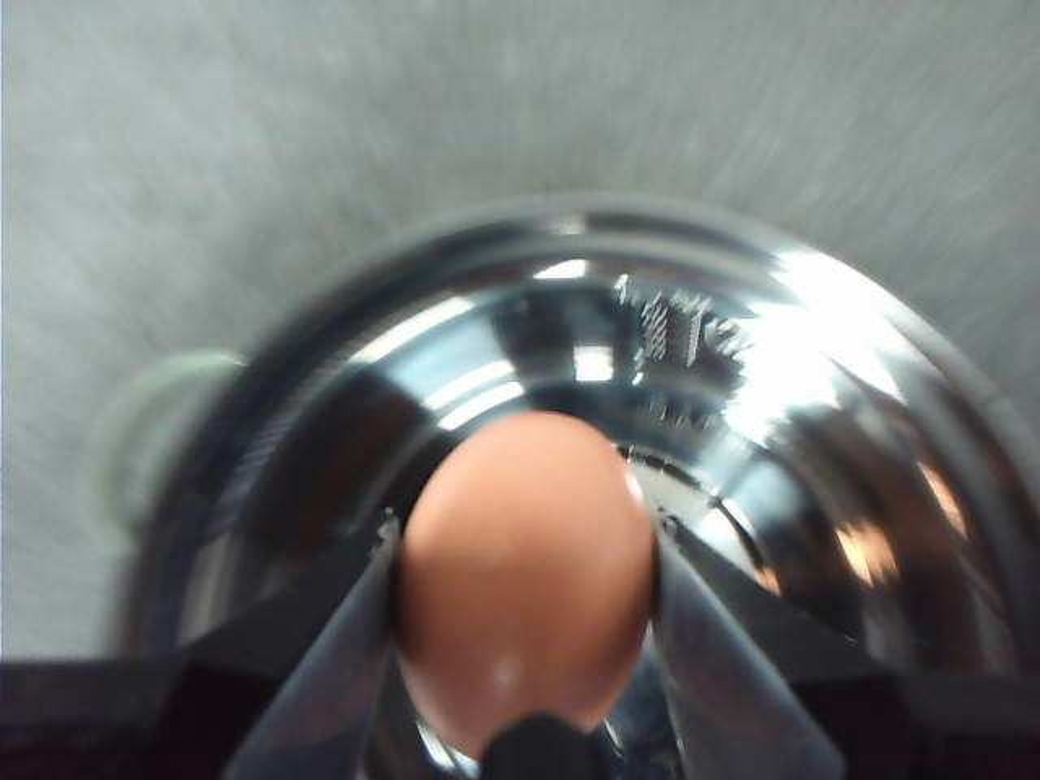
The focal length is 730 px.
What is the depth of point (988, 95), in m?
0.344
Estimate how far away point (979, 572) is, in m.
0.176
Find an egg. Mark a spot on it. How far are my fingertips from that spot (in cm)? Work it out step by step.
Where the fingertips would meet: pixel (532, 529), depth: about 13.4 cm
Egg: pixel (525, 567), depth: about 10.8 cm
Forward = object depth - fingertip depth = 10.8 - 13.4 = -2.6 cm
Right of the fingertips: about -0.1 cm
Down from the fingertips: about 0.1 cm
Total distance = sqrt(forward^2 + right^2 + down^2) = sqrt((-2.6)^2 + (-0.1)^2 + 0.1^2) = 2.6 cm
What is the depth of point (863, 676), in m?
0.077
